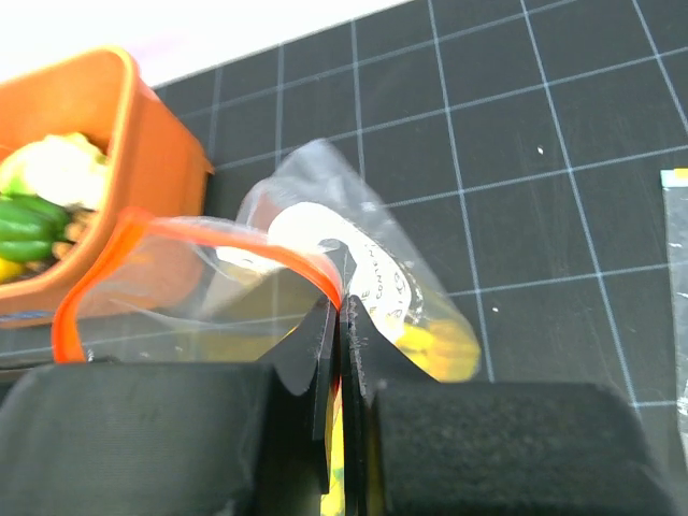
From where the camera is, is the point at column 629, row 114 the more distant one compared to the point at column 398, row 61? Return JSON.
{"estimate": false}
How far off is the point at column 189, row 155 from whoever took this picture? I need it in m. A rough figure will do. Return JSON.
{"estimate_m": 0.49}
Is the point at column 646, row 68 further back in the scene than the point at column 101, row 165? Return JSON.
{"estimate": false}
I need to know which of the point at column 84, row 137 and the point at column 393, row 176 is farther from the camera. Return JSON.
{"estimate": "point at column 84, row 137"}
